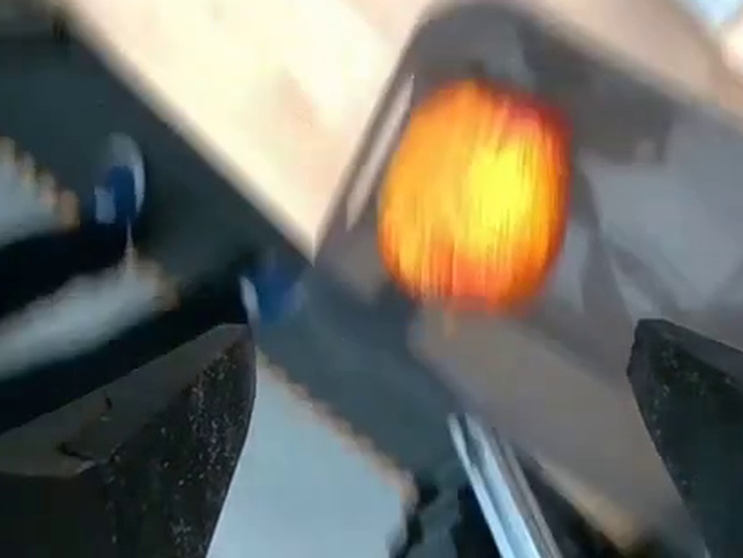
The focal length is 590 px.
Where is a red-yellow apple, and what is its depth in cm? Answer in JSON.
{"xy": [473, 195], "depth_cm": 21.5}
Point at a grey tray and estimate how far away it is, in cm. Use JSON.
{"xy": [693, 231], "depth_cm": 25.8}
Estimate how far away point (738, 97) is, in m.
0.237
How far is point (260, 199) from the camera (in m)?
0.306
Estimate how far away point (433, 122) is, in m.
0.223
